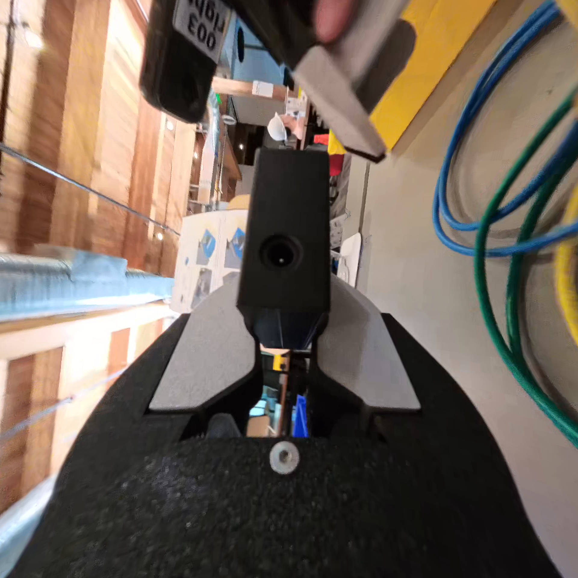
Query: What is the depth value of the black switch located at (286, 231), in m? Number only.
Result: 0.07
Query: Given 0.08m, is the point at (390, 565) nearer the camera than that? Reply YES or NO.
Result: YES
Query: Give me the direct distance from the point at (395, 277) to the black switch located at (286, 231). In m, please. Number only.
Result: 0.30
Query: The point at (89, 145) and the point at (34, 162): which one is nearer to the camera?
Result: point at (34, 162)
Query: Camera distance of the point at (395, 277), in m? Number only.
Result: 0.33
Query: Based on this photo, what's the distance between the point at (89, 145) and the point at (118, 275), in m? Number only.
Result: 1.52
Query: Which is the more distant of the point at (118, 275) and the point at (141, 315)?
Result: point at (141, 315)
